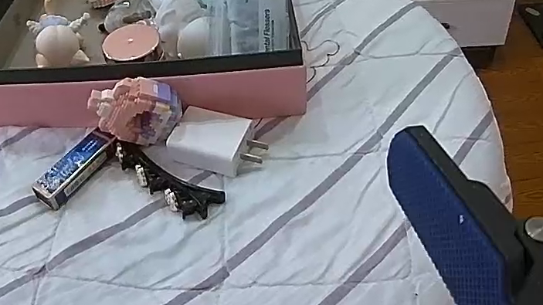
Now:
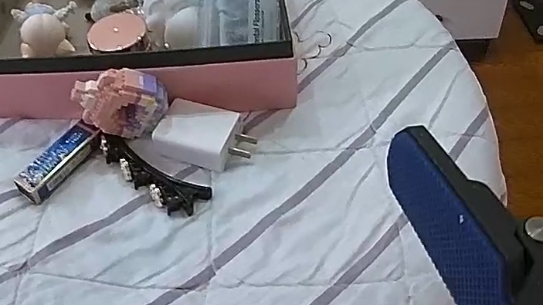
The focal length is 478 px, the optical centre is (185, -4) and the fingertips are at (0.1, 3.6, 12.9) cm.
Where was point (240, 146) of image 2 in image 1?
[252, 151]
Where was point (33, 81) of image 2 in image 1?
[49, 90]
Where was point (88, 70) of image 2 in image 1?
[104, 79]
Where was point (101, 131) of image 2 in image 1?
[117, 139]
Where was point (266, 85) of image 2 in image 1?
[276, 93]
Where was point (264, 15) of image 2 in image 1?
[274, 24]
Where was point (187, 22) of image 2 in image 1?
[199, 32]
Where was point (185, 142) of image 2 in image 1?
[198, 148]
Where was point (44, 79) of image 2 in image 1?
[60, 89]
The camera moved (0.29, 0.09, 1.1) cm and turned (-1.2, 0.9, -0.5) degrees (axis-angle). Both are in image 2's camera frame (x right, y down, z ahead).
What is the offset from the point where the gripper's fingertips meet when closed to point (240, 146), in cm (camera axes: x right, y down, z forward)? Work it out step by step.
In image 1: (252, 151)
Lens distortion: small
Without the rotation = (252, 151) rotated by (1.2, -0.9, 0.5) degrees = (243, 140)
Shift in y = 140 - 146 = -6 px, too small to triangulate
Depth by eye: about 30.9 cm
Right of the camera: about 3.7 cm
Down from the camera: about 10.1 cm
Offset = (right, down, depth) - fingertips = (3.7, 10.1, 30.9) - (0.1, 3.6, 12.9) = (3.6, 6.5, 18.0) cm
Would the fingertips close on that exact spot? no
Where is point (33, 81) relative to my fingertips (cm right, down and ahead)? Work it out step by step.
In image 1: (49, 90)
Lens distortion: small
Without the rotation = (49, 90) rotated by (1.2, -0.9, 0.5) degrees = (41, 79)
Shift in x = 41 - 33 = 8 px, too small to triangulate
Depth by eye: about 33.4 cm
Right of the camera: about -11.2 cm
Down from the camera: about 6.3 cm
Offset = (right, down, depth) - fingertips = (-11.2, 6.3, 33.4) - (0.1, 3.6, 12.9) = (-11.3, 2.7, 20.5) cm
Would the fingertips close on that exact spot? no
